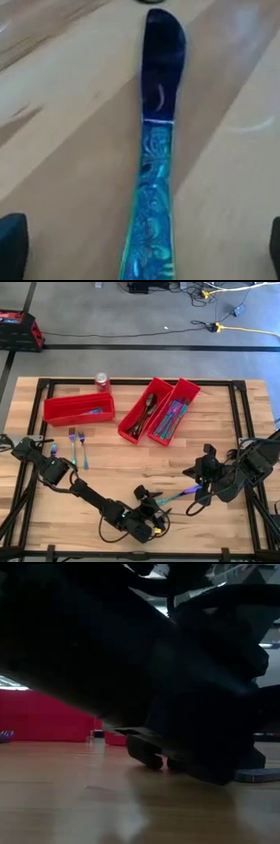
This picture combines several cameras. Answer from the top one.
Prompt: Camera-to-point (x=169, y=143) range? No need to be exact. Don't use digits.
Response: five inches

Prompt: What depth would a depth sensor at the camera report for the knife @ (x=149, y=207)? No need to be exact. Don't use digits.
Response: four inches

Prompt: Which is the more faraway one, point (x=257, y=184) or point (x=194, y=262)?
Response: point (x=257, y=184)

